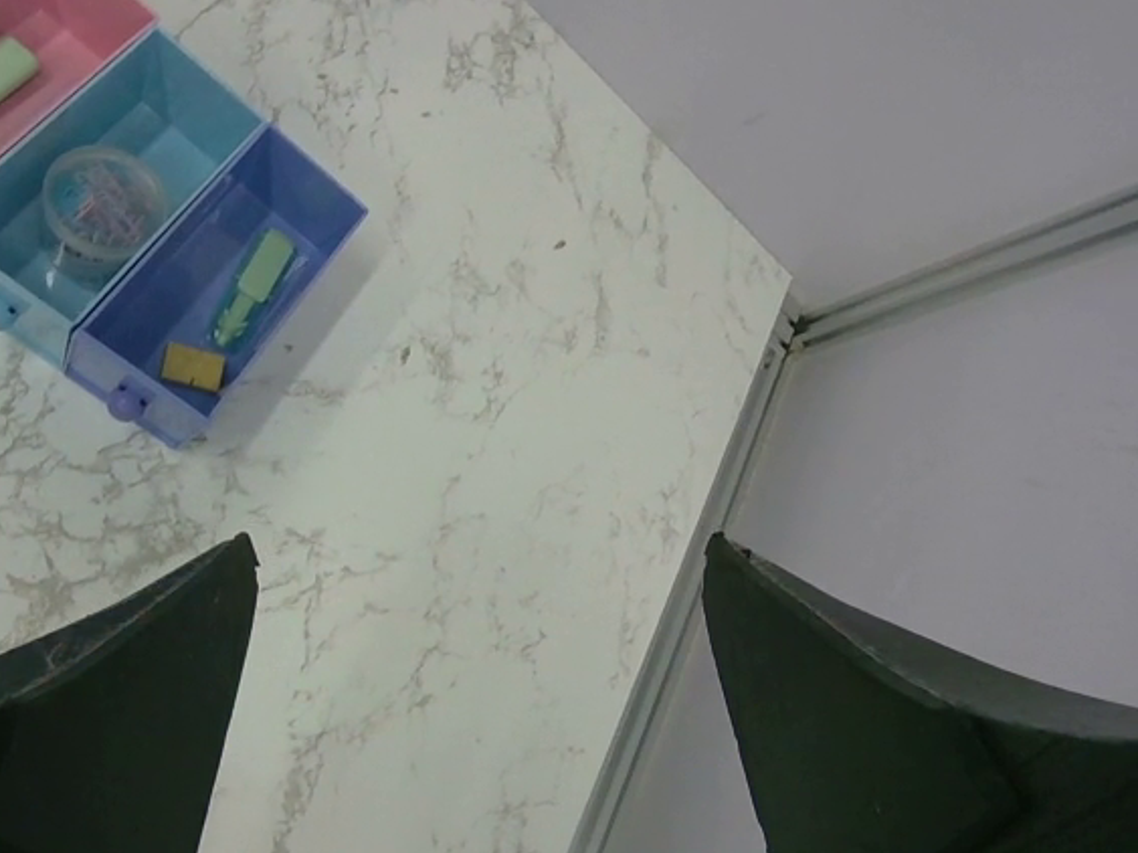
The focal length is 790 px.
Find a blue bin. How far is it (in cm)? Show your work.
Position in the image: (170, 298)
Edge pixels: (111, 412), (326, 174)
Span in pixels = √((326 − 111)² + (412 − 174)²) = 321 px
Actual span ≈ 18.2 cm
Depth = focal length × actual span ÷ span in pixels = 790 × 18.2 ÷ 321 = 44.8 cm
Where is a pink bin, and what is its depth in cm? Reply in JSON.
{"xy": [61, 9], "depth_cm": 45.6}
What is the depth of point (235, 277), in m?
0.482
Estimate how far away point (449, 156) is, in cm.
59.3
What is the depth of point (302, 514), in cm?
48.4
